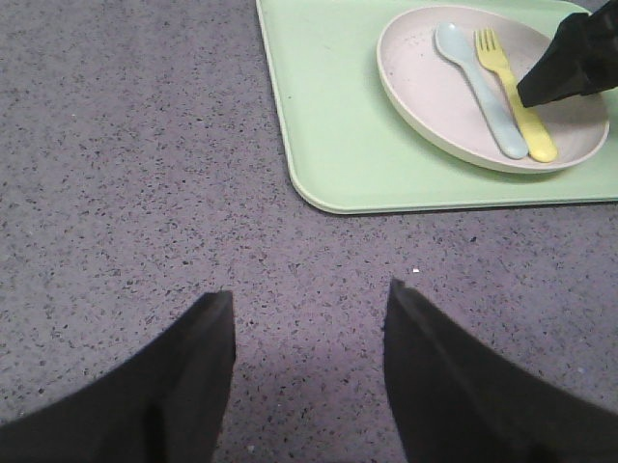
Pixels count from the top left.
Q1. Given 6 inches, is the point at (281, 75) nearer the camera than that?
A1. no

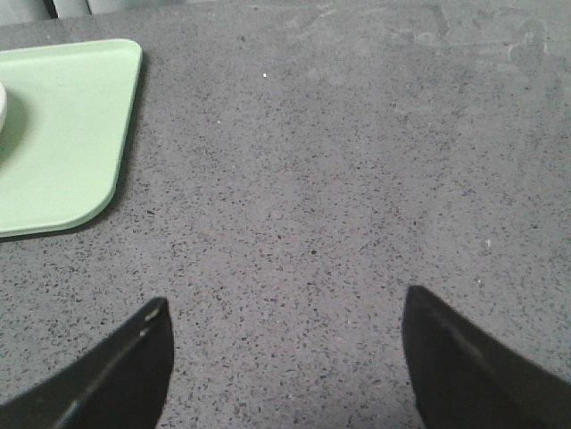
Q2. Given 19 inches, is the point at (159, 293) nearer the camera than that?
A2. yes

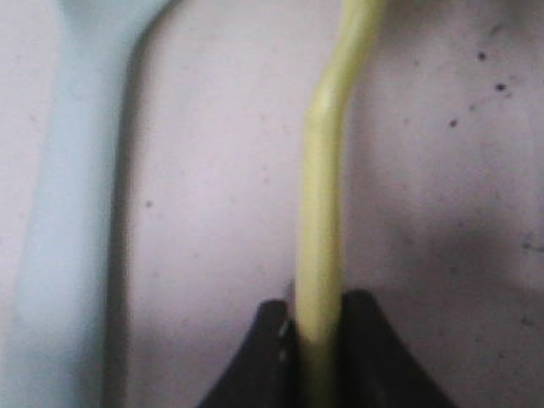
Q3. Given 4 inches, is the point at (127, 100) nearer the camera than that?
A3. no

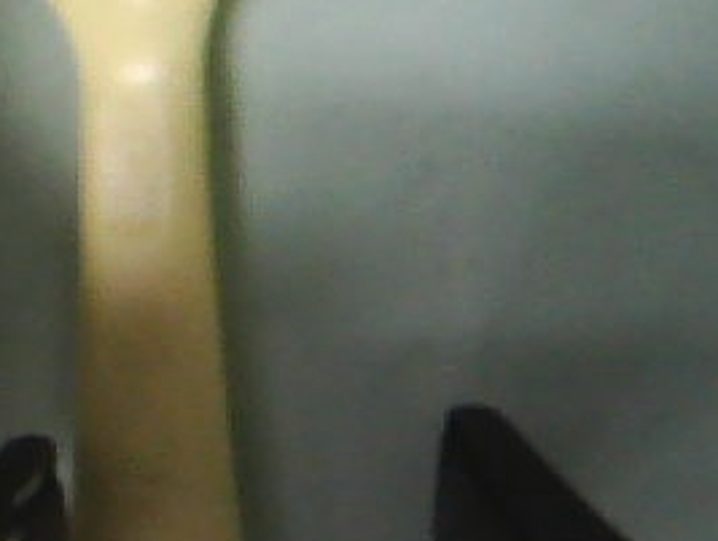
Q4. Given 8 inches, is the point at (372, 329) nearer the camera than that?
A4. yes

